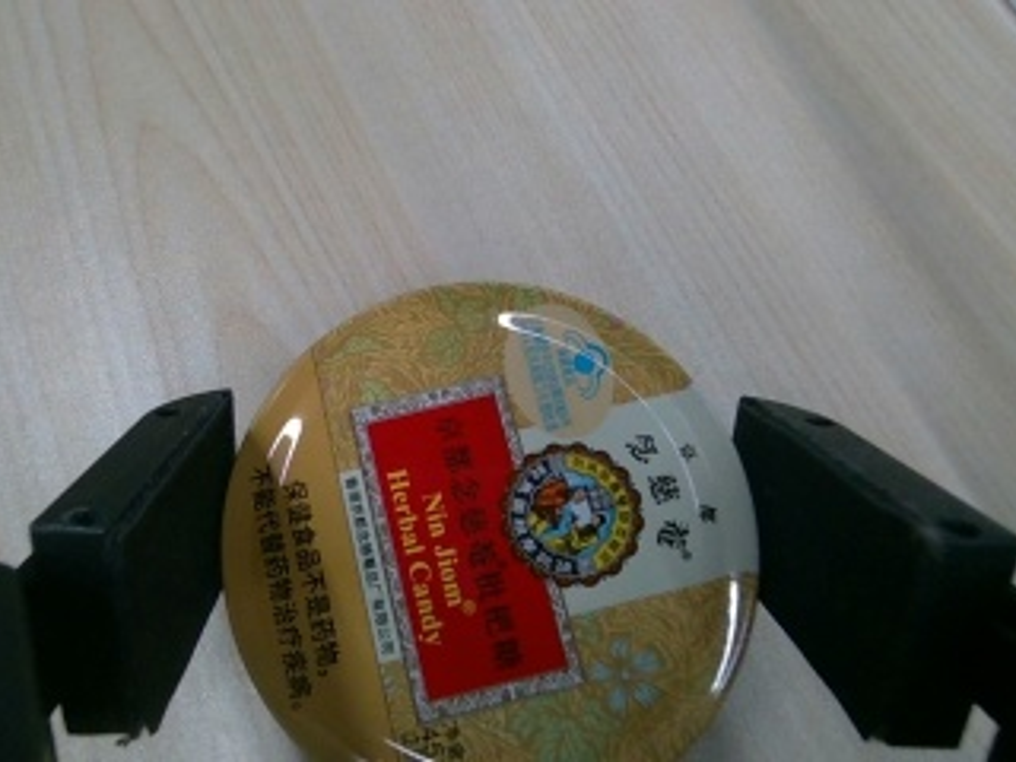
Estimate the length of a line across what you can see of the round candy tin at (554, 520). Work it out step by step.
Physical size ≈ 5.7 cm
Endpoints: (227, 520), (750, 520)
Size in pixels = 750 - 227 = 523 px
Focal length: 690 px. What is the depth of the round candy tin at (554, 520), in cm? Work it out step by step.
Depth = focal length × physical size / size in pixels = 690 × 5.7 / 523 = 7.5 cm
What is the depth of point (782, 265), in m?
0.12
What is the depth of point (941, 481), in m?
0.11
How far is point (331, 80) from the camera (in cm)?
13.4
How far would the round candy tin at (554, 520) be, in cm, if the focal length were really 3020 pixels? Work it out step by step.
Depth = focal length × physical size / size in pixels = 3020 × 5.7 / 523 = 32.9 cm
